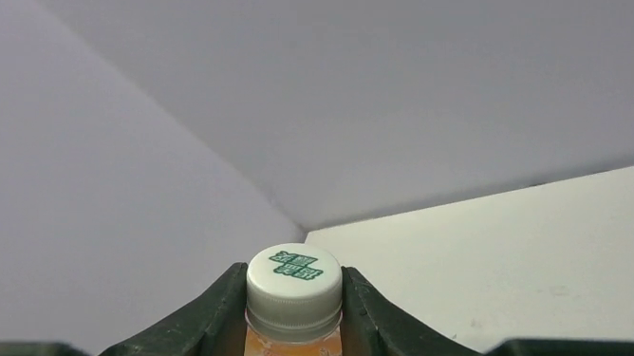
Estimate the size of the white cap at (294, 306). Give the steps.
Real size ≈ 3.1 cm
Edge pixels: (294, 243), (294, 342)
Size in the image = 342 − 243 = 99 px
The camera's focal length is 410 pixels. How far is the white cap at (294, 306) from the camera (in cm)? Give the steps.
Distance = focal length × real size / size in the image = 410 × 3.1 / 99 = 12.8 cm
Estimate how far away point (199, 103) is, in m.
0.821
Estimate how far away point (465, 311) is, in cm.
63.9
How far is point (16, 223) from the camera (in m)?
0.651
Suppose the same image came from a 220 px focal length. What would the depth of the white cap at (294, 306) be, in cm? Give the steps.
Distance = focal length × real size / size in the image = 220 × 3.1 / 99 = 6.9 cm
